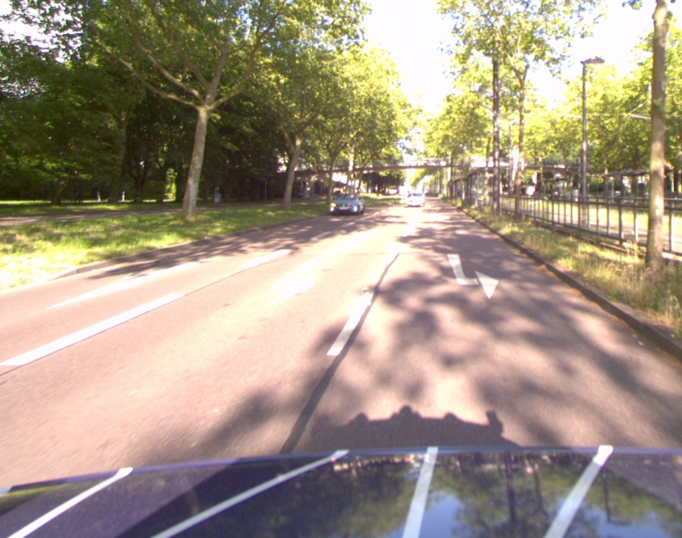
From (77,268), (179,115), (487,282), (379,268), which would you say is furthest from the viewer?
(179,115)

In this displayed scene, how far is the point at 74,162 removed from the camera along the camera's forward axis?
90.3ft

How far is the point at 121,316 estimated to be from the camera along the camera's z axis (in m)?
8.05

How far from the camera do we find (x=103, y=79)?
2574 centimetres

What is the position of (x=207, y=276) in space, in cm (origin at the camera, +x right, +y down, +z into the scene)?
(-254, 9, 1118)

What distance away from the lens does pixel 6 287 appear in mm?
10272

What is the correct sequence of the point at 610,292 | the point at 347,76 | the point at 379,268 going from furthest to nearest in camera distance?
1. the point at 347,76
2. the point at 379,268
3. the point at 610,292

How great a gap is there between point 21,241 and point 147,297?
6607 millimetres

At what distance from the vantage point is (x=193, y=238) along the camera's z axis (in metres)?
17.1

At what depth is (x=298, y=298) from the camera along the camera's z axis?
28.0 feet

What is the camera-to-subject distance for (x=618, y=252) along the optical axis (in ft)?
30.0

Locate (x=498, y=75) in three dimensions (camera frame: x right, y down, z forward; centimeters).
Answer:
(844, -1019, 2508)

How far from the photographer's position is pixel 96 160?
27.0 meters

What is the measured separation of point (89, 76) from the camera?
25.2 meters

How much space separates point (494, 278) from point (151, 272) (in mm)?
7480

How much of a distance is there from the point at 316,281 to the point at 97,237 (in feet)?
27.5

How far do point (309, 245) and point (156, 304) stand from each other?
778 cm

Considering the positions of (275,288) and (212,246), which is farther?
(212,246)

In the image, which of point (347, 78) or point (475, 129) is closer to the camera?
point (347, 78)

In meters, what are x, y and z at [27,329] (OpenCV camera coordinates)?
(-3.86, 0.70, 7.58)

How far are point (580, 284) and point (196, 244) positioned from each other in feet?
39.4

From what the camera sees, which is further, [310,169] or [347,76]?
[310,169]

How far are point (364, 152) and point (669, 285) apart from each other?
6197 centimetres
